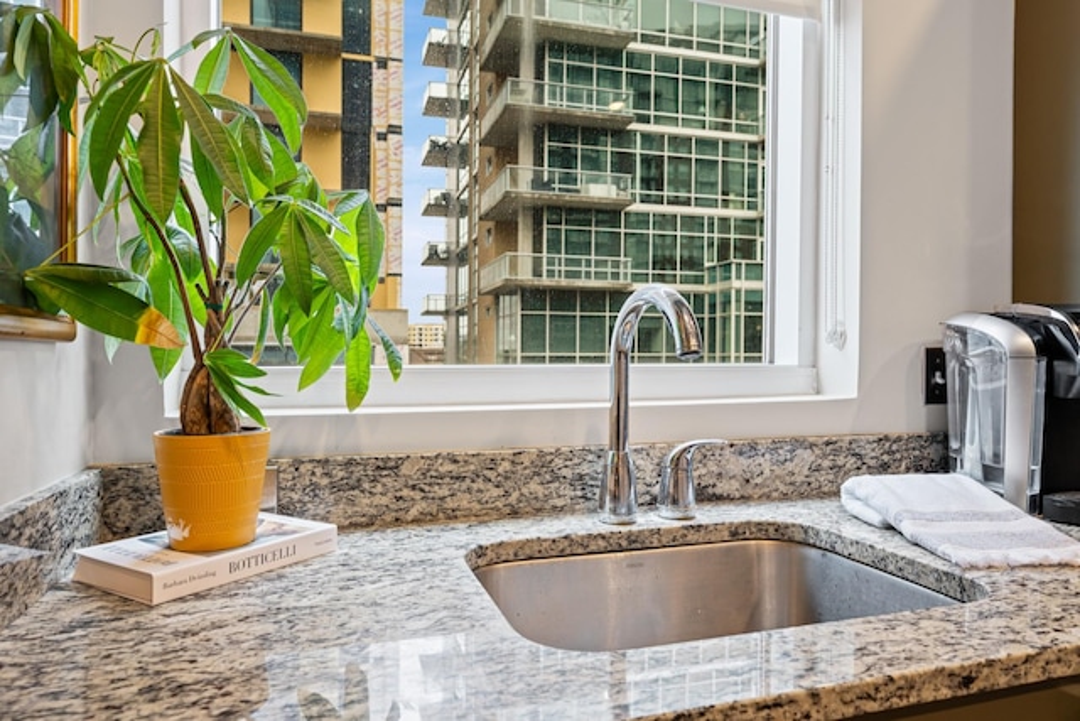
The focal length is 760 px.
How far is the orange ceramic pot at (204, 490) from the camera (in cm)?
79.7
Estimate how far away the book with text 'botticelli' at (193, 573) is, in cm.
78.7
